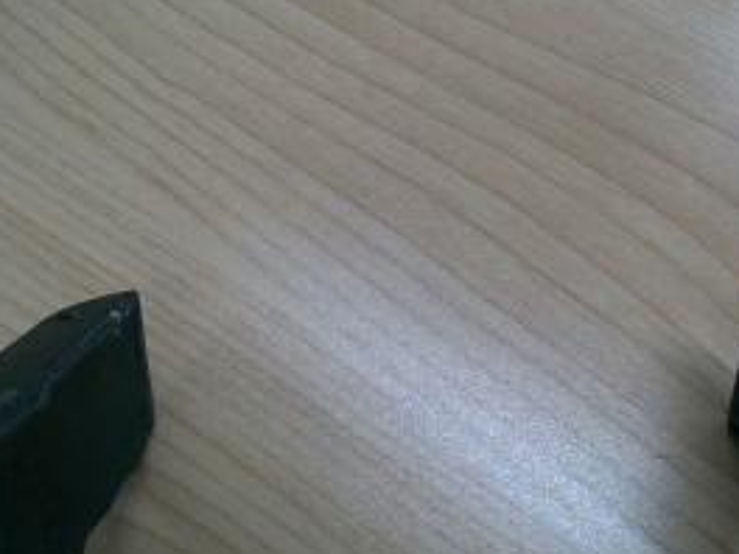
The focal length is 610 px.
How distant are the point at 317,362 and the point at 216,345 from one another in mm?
18

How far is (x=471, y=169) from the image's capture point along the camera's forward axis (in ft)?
0.392

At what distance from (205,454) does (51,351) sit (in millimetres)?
37

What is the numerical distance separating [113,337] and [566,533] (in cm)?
6.9

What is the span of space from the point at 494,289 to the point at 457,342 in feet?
0.040

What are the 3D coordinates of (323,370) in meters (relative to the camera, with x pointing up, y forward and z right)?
(-0.016, 0.102, -0.008)

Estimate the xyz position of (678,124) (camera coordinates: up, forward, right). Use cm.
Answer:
(3.1, 12.3, 6.4)

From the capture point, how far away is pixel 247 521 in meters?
0.091

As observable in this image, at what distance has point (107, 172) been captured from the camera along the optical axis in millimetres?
122

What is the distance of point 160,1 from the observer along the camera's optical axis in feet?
0.472

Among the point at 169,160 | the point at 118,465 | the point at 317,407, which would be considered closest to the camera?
the point at 118,465

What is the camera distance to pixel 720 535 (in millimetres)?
88

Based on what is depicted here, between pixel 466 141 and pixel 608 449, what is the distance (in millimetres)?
64

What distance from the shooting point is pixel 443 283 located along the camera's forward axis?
10.8cm

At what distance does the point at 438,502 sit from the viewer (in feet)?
0.301

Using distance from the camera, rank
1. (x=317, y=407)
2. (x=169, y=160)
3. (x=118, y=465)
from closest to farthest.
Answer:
1. (x=118, y=465)
2. (x=317, y=407)
3. (x=169, y=160)

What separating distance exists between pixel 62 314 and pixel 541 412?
0.234 feet

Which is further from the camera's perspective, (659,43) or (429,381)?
(659,43)

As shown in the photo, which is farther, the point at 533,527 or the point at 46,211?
the point at 46,211

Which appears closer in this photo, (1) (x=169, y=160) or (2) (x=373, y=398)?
(2) (x=373, y=398)

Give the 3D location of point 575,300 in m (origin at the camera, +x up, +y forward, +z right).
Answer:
(-0.004, 0.106, 0.036)

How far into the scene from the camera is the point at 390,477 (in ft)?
0.308

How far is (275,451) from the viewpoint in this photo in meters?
0.096
